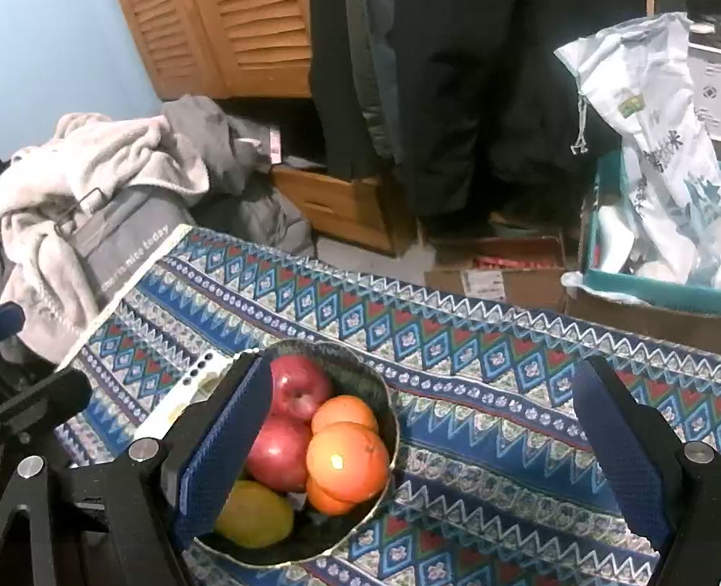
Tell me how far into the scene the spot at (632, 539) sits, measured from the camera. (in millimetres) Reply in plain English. The estimated depth of the spot at (632, 539) from the camera is 278 millimetres.
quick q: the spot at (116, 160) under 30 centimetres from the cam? Nope
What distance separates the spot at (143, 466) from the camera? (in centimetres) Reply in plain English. The estimated depth of the spot at (143, 466) from the camera is 7.8 centimetres.
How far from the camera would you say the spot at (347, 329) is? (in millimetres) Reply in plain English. The spot at (347, 329) has a depth from the camera of 507 millimetres.
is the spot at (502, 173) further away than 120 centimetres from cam Nope
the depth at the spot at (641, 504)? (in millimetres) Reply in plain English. The z-distance from the camera to the spot at (641, 504) is 67 millimetres.
